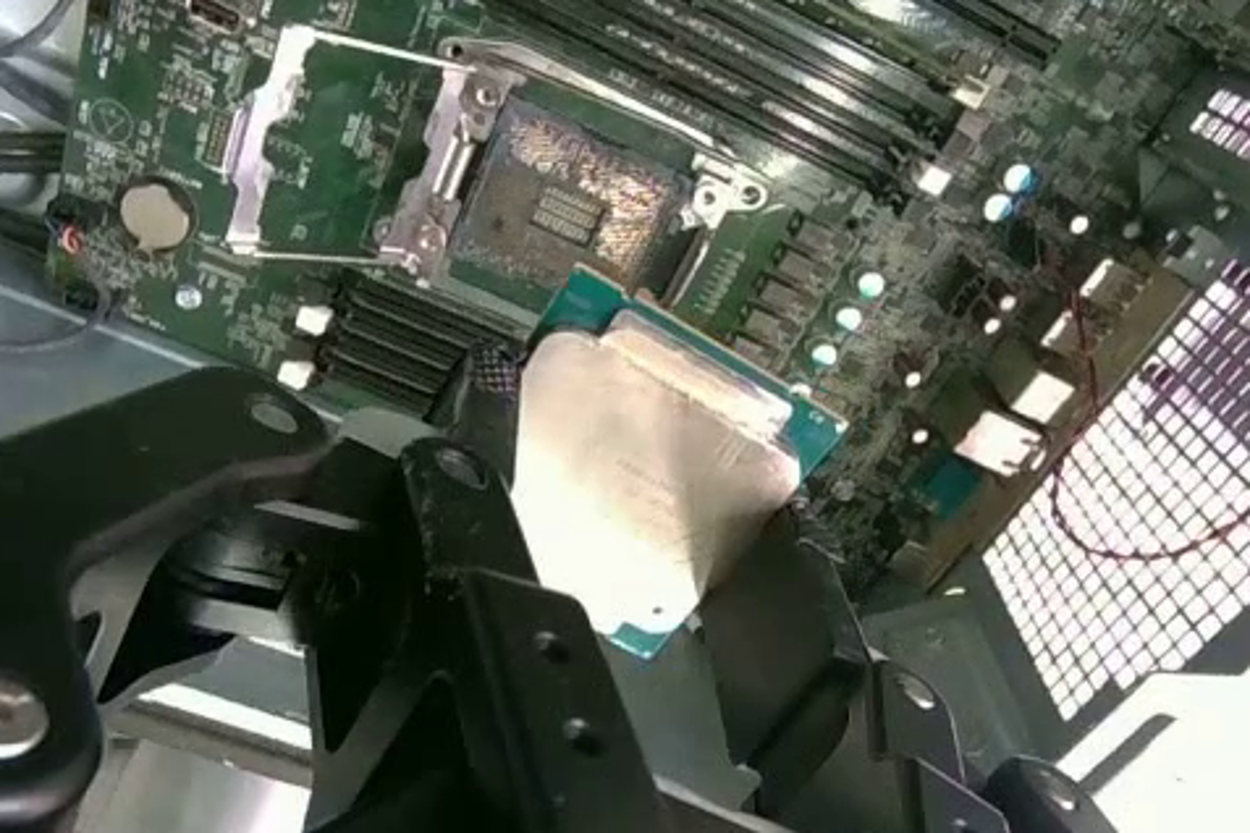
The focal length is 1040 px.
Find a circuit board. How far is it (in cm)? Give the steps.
Position in the image: (850, 134)
Endpoints: (56, 246), (1146, 246)
Apparent span = 1146 - 56 = 1090 px
True span ~ 32.8 cm
Distance from the camera = focal length * true span / apparent span = 1040 * 32.8 / 1090 = 31.3 cm
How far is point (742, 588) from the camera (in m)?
0.144
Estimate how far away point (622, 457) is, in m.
0.142
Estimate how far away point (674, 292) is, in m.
0.321
